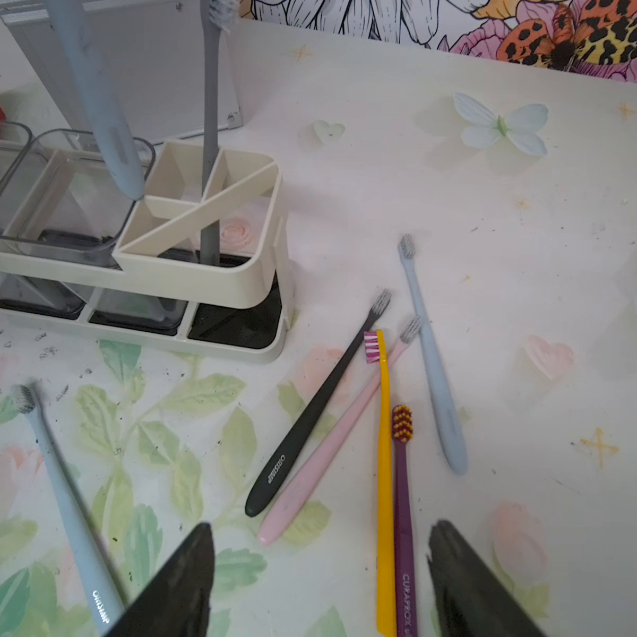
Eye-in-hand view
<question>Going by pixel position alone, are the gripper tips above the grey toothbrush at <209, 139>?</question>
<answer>no</answer>
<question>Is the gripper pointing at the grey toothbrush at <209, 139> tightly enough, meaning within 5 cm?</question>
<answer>no</answer>
